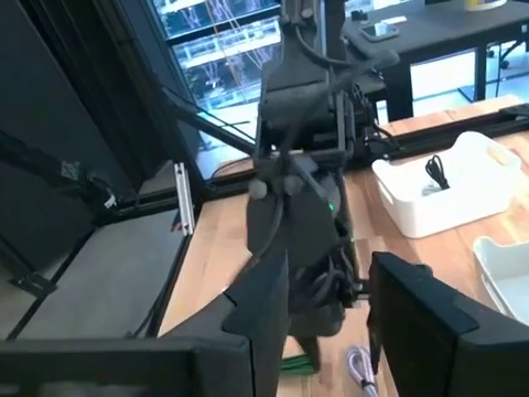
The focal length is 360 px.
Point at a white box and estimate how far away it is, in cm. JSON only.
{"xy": [482, 165], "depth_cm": 59.6}
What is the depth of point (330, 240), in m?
0.26
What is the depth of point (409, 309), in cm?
7.5
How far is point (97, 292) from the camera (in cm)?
193.4
